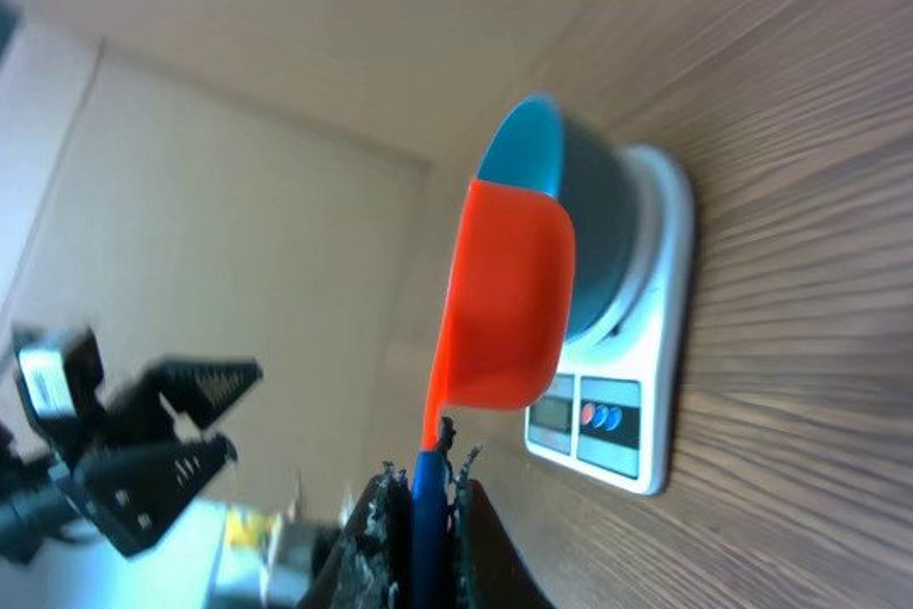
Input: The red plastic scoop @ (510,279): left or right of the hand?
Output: Right, as far as I can tell.
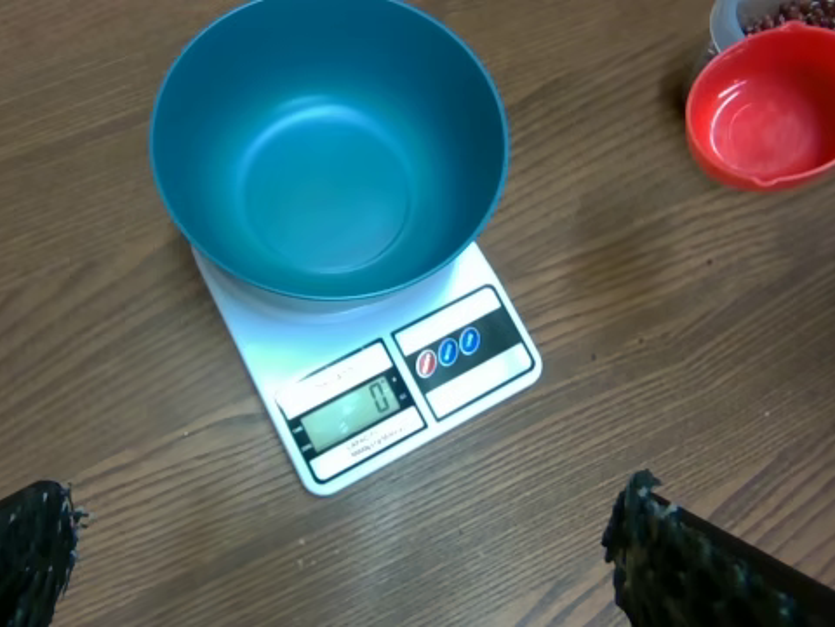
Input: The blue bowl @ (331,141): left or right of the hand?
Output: Left, as far as I can tell.
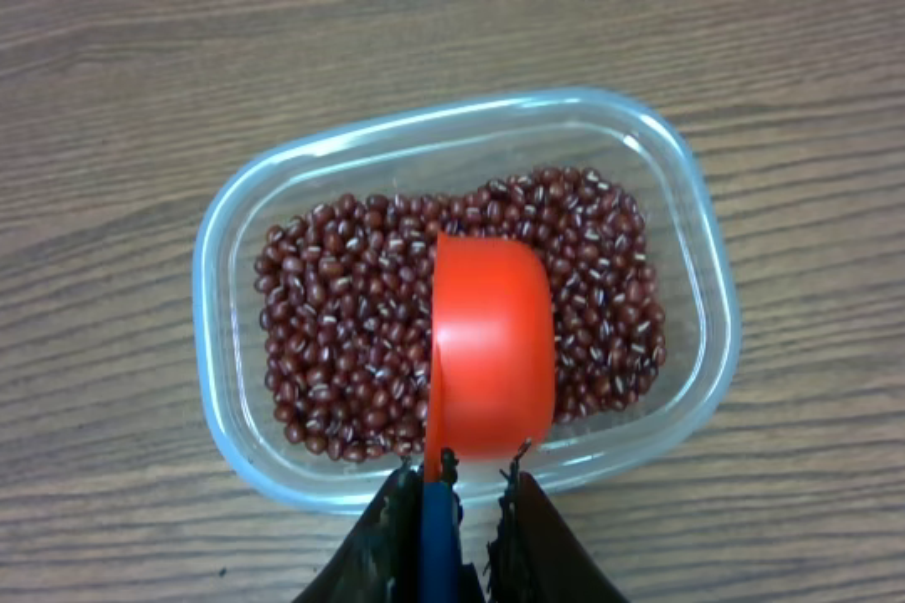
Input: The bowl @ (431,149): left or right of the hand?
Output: Left, as far as I can tell.
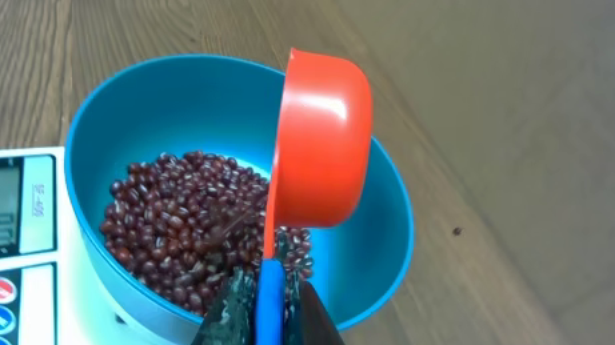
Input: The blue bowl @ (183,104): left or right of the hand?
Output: Left, as far as I can tell.
